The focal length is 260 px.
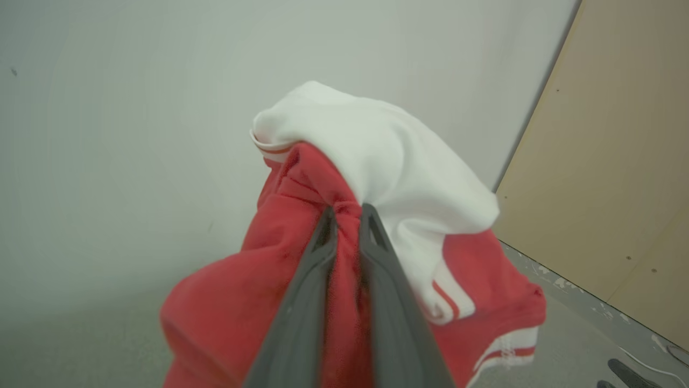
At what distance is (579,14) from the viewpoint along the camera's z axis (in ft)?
2.521

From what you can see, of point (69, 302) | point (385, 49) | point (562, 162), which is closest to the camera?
point (69, 302)

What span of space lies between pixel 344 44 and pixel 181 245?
0.471m

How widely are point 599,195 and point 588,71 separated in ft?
1.275

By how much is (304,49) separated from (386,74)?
0.606 feet

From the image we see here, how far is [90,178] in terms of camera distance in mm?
343

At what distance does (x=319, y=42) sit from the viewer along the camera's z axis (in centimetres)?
45.5

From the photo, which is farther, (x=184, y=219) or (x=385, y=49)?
(x=385, y=49)

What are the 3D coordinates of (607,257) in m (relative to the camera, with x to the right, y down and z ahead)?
(0.839, 0.169, 0.807)

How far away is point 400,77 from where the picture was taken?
1.870ft

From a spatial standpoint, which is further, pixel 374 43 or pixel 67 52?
pixel 374 43

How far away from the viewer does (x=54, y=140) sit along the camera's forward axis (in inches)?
11.89

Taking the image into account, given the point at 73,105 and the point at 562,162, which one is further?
the point at 562,162

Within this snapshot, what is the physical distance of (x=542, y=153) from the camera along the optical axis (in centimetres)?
90.6

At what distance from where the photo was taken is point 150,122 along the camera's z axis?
361 millimetres

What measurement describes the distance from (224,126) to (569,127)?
1028 millimetres

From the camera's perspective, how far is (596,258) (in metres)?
0.829

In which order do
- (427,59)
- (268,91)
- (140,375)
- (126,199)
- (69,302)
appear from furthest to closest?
(427,59)
(268,91)
(126,199)
(69,302)
(140,375)

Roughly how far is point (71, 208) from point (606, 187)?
1270mm

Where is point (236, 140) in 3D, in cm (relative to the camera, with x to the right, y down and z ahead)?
(-18.8, -11.1, 45.1)

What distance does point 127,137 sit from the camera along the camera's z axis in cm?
35.0

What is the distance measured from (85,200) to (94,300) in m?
0.159

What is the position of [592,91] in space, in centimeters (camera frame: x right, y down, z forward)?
(76.4, -35.0, 77.5)
